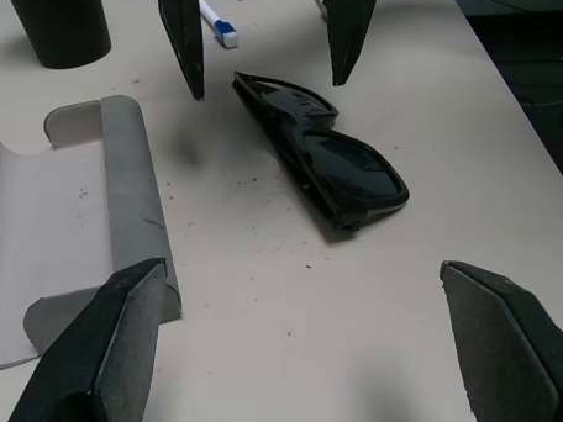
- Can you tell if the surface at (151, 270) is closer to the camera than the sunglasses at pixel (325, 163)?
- yes
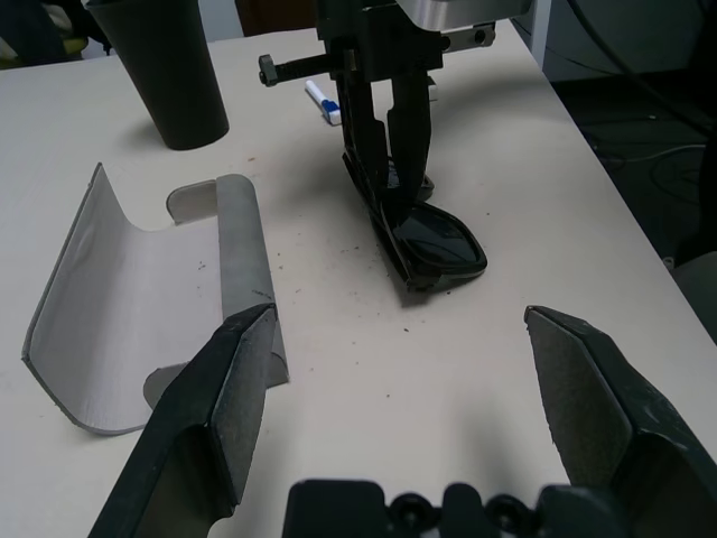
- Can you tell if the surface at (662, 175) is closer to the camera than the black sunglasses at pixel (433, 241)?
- no
